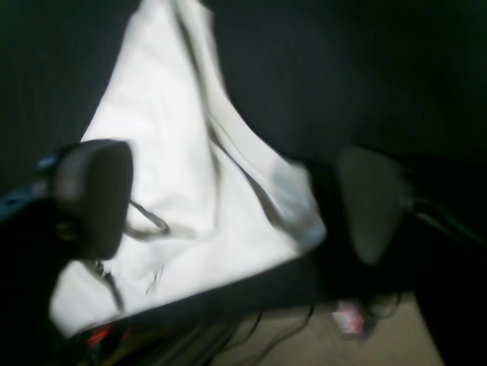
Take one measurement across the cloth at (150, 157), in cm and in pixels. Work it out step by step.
Actual span ≈ 23.3 cm
Opposite edges: (118, 57), (195, 293)
Apparent span = √((195 - 118)² + (293 - 57)²) = 248 px
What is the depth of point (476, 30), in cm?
12.0
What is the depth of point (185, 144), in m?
0.224
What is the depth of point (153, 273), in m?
0.296
